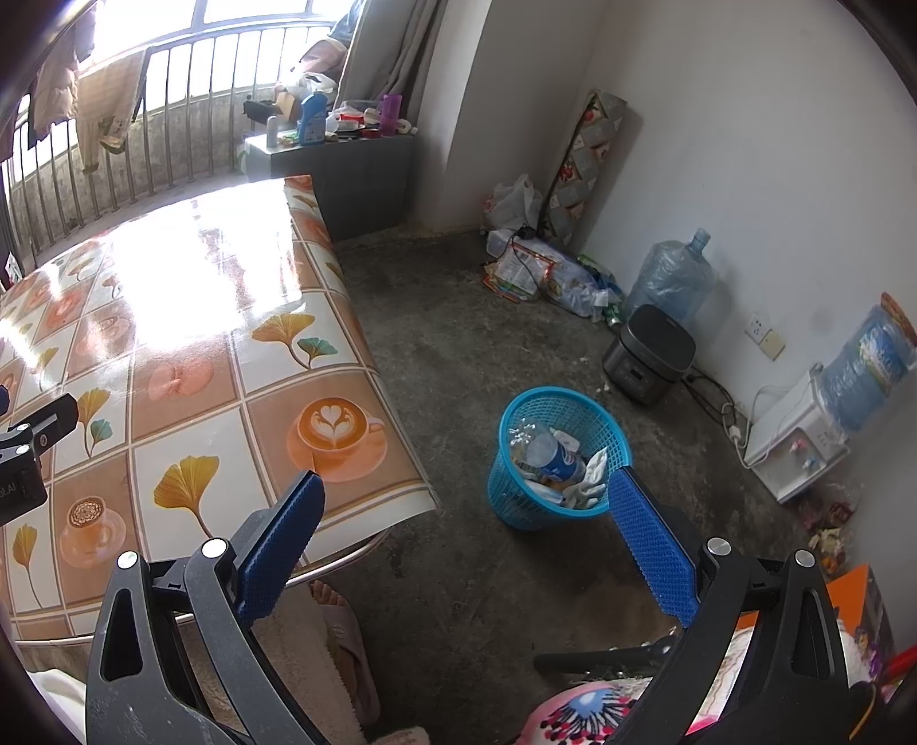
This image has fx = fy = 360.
Q: The bottle at (536,449) vs the blue basket, which is nearer the lens?
A: The bottle.
Q: Quick one: is the bottle at (536,449) under 2.7 cm wide? Return a boolean.
A: False
